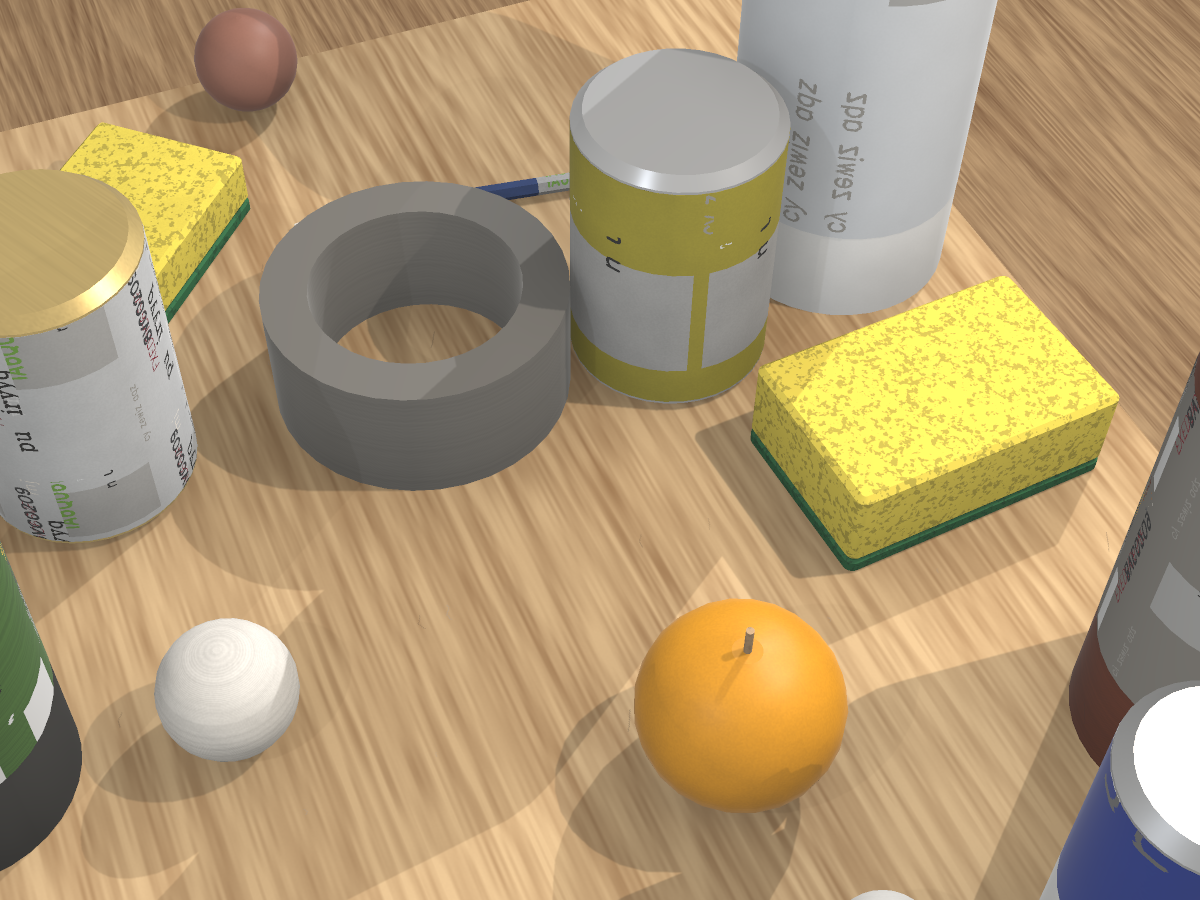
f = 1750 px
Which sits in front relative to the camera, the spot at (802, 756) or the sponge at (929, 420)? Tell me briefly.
Closer: the spot at (802, 756)

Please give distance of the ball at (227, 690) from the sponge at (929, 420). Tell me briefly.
About 24.7 centimetres apart.

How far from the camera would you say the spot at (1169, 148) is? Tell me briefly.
I'd say 217.2 centimetres.

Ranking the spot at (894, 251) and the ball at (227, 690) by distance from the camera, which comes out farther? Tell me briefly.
It would be the spot at (894, 251).

